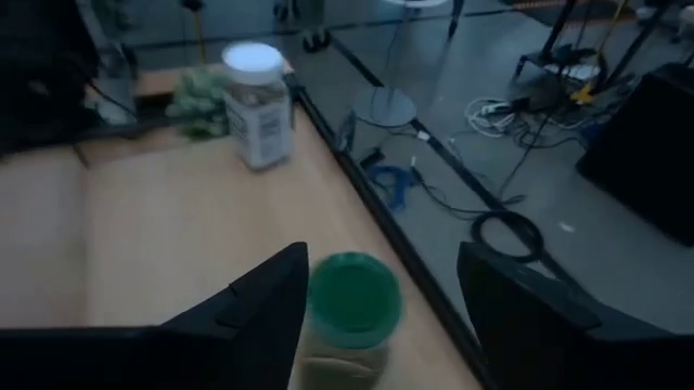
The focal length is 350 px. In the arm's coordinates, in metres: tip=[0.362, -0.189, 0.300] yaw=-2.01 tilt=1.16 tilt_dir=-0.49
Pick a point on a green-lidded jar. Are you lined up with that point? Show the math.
Green-lidded jar: at (355, 299)
Where the gripper would land if lowered straight down: (363, 322)
Error right in the image ≈ -0.004 m
Error up in the image ≈ 0.008 m
Image right, in the arm's axes = (cos(yaw), sin(yaw)) = (cos(-2.01), sin(-2.01)) = (-0.425, -0.905)
Image up, in the arm's axes = (-sin(yaw), cos(yaw)) = (0.905, -0.425)
Move = error right · image right + error up · image up = -0.004 · (-0.425, -0.905) + 0.008 · (0.905, -0.425) = (0.009, 0.000) m
Goal = tip + move = (0.362, -0.189) + (0.009, 0.000) = (0.371, -0.189) m
Distance to move = √(0.009² + 0.000²) = 0.009 m
Lined up (within 0.02 m)? 0.009 < 0.02, so yes
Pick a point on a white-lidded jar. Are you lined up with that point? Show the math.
White-lidded jar: at (256, 92)
Where the gripper would land if lowered straight down: (363, 322)
Error right in the image ≈ -0.078 m
Error up in the image ≈ 0.188 m
Image right, in the arm's axes = (cos(yaw), sin(yaw)) = (cos(-2.01), sin(-2.01)) = (-0.425, -0.905)
Image up, in the arm's axes = (-sin(yaw), cos(yaw)) = (0.905, -0.425)
Move = error right · image right + error up · image up = -0.078 · (-0.425, -0.905) + 0.188 · (0.905, -0.425) = (0.203, -0.009) m
Goal = tip + move = (0.362, -0.189) + (0.203, -0.009) = (0.565, -0.198) m
Distance to move = √(0.203² + (-0.009)²) = 0.203 m
Lined up (within 0.02 m)? 0.203 ≥ 0.02, so no
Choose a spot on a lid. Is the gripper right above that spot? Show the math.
Lid: at (254, 61)
Where the gripper would land if lowered straight down: (363, 322)
Error right in the image ≈ -0.080 m
Error up in the image ≈ 0.199 m
Image right, in the arm's axes = (cos(yaw), sin(yaw)) = (cos(-2.01), sin(-2.01)) = (-0.425, -0.905)
Image up, in the arm's axes = (-sin(yaw), cos(yaw)) = (0.905, -0.425)
Move = error right · image right + error up · image up = -0.080 · (-0.425, -0.905) + 0.199 · (0.905, -0.425) = (0.214, -0.012) m
Goal = tip + move = (0.362, -0.189) + (0.214, -0.012) = (0.576, -0.201) m
Distance to move = √(0.214² + (-0.012)²) = 0.214 m
Lined up (within 0.02 m)? 0.214 ≥ 0.02, so no
